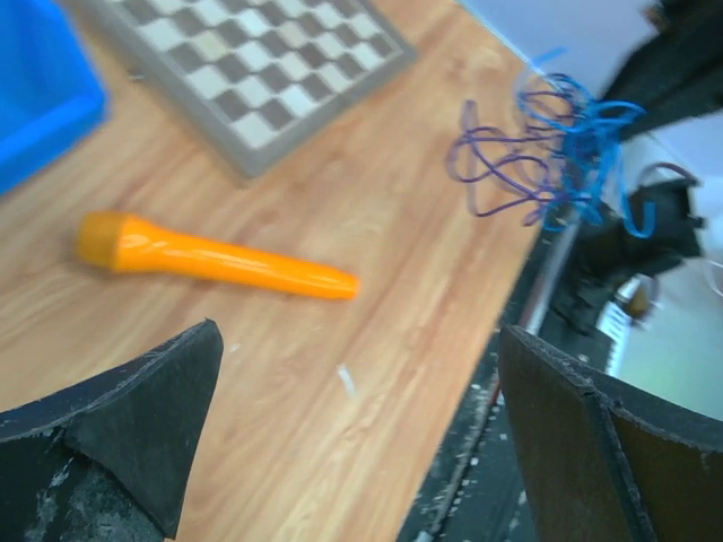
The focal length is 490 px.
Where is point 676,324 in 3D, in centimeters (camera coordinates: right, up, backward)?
(42.7, -7.3, -65.6)

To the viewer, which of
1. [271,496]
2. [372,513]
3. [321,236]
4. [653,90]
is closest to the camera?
[653,90]

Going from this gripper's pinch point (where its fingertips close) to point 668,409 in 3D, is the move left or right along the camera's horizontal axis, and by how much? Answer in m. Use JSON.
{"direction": "right", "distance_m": 0.057}

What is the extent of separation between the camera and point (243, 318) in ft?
1.414

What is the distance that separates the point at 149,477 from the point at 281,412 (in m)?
0.330

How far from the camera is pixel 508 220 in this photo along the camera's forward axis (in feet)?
1.967

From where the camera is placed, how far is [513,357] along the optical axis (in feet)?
0.443

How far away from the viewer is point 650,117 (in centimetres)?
26.8

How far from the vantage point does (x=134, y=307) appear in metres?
0.397

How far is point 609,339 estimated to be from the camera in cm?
59.6

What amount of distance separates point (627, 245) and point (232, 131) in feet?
1.431

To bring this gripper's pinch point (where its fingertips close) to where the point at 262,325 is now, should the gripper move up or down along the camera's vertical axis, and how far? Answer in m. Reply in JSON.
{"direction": "down", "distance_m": 0.030}

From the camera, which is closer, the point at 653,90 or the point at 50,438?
the point at 50,438

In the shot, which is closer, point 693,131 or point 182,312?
point 182,312

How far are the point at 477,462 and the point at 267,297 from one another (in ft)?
0.853

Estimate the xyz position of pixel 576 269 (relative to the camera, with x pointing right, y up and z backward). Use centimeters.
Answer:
(26.6, 0.2, -60.2)

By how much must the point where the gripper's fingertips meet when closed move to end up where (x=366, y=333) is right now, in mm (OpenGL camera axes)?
(6, -42, -325)

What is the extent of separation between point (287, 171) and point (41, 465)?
45.1 centimetres

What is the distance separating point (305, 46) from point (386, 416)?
1.286 ft

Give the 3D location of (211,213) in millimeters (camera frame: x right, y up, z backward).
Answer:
(-138, 53, -450)

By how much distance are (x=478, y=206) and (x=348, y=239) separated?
0.183 m

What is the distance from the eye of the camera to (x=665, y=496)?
0.224ft

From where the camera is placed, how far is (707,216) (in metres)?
0.471

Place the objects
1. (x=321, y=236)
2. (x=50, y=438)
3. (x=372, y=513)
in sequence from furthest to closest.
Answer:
(x=321, y=236)
(x=372, y=513)
(x=50, y=438)

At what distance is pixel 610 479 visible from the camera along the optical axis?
8.3 centimetres

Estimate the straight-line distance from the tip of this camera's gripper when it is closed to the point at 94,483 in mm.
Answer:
84

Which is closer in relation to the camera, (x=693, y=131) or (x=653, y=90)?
(x=653, y=90)
